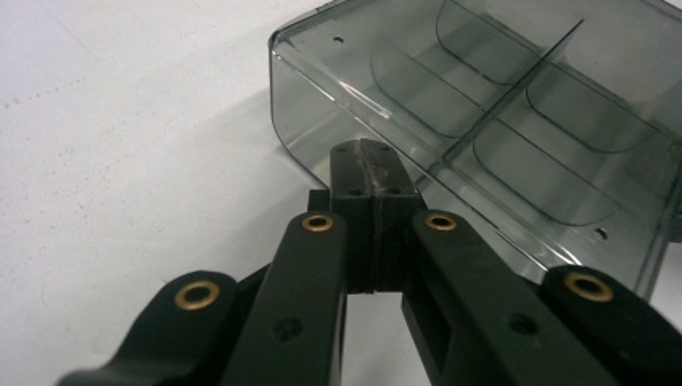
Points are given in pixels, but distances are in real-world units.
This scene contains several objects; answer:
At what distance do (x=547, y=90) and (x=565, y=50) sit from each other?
0.039m

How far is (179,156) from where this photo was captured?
134mm

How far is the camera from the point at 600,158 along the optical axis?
0.575 ft

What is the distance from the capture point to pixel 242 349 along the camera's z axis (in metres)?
0.049

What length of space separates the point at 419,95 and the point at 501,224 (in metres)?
0.075

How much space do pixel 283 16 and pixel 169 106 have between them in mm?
87

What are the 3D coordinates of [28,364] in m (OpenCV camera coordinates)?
(-0.083, 0.046, 0.092)

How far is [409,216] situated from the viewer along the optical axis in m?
0.086

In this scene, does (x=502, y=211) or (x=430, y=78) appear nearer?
(x=502, y=211)

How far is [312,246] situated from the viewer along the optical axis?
7.1 cm

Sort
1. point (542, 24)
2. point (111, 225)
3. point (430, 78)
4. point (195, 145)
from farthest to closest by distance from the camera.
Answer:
point (542, 24) → point (430, 78) → point (195, 145) → point (111, 225)

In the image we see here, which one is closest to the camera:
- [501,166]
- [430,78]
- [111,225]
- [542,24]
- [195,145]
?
[111,225]

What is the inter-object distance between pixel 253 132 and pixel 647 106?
0.754ft

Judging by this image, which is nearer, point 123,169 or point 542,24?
point 123,169

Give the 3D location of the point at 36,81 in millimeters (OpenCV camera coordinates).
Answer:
(-123, -45, 140)

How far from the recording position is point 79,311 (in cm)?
10.1

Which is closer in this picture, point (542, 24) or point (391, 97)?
point (391, 97)

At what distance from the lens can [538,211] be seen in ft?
0.491

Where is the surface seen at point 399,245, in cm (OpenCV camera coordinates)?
(1.5, 1.3, 8.6)

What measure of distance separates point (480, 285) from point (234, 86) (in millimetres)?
138

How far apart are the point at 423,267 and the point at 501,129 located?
12.8 cm

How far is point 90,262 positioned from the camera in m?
0.108

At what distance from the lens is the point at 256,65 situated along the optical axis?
168 mm
